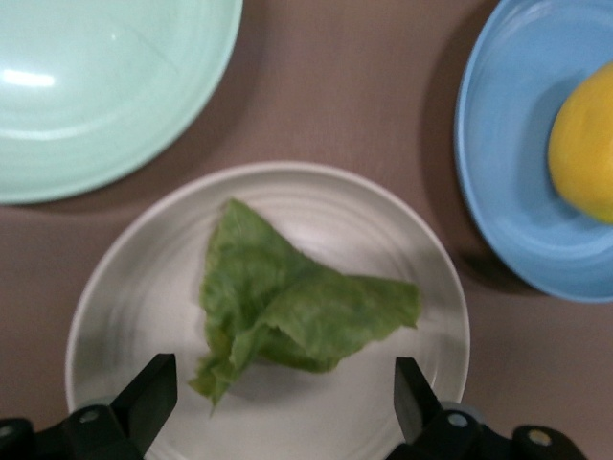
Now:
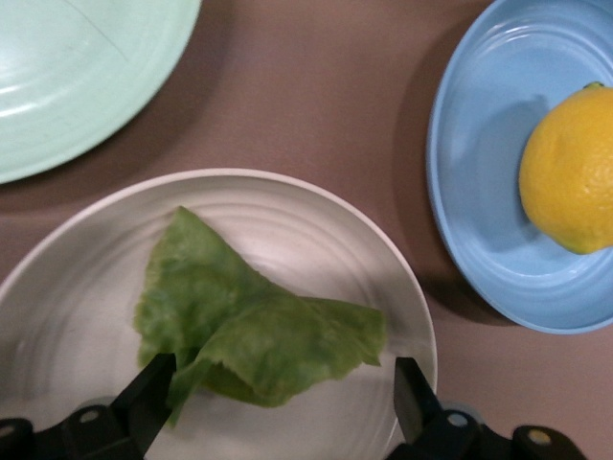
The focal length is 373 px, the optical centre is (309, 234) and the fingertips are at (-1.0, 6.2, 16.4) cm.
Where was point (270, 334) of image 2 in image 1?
[317, 303]
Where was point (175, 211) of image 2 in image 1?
[228, 202]
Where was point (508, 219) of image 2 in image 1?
[537, 194]
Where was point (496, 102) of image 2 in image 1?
[524, 79]
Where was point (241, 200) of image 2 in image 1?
[285, 190]
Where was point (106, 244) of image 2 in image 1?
[171, 235]
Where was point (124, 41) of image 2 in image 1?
[174, 54]
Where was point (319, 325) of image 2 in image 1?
[360, 294]
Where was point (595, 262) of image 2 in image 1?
out of view
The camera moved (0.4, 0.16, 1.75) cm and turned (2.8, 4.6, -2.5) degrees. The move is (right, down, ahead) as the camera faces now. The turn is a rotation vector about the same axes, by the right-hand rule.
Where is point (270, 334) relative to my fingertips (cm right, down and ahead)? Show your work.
In image 1: (317, 303)
Lens distortion: small
With the camera's turn undone = (317, 303) rotated by (-2.8, -4.6, 2.5) degrees = (283, 322)
Shift in x = 283 - 270 = 13 px
Pixels from centre = 283 - 309 = -26 px
Depth = (focal length · move right - pixels from centre · move ahead) / shift = (373 · 0.4 - (-26) · 1.75) / 13 = (149.2 - (-45.5)) / 13 = 194.7 / 13 = 15.0 cm
Right of the camera = (x - centre x) · depth / focal length = (270 - 309) · 15.0 / 373 = -1.6 cm
Down from the camera = (y - centre y) · depth / focal length = (334 - 234) · 15.0 / 373 = 4.0 cm
Offset = (right, down, depth) - fingertips = (-1.6, 4.0, 15.0) - (-1.0, 6.2, 16.4) = (-0.6, -2.2, -1.4) cm
Would closing now pinch that exact spot? no
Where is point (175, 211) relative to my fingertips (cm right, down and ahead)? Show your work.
In image 1: (228, 202)
Lens distortion: small
With the camera's turn undone = (228, 202) rotated by (-2.8, -4.6, 2.5) degrees = (197, 216)
Shift in x = 197 - 175 = 22 px
Pixels from centre = 197 - 309 = -112 px
Depth = (focal length · move right - pixels from centre · move ahead) / shift = (373 · 0.4 - (-112) · 1.75) / 22 = (149.2 - (-196)) / 22 = 345.2 / 22 = 15.7 cm
Right of the camera = (x - centre x) · depth / focal length = (175 - 309) · 15.7 / 373 = -5.6 cm
Down from the camera = (y - centre y) · depth / focal length = (211 - 234) · 15.7 / 373 = -1.0 cm
Offset = (right, down, depth) - fingertips = (-5.6, -1.0, 15.7) - (-1.0, 6.2, 16.4) = (-4.6, -7.2, -0.7) cm
Would closing now pinch that exact spot? no
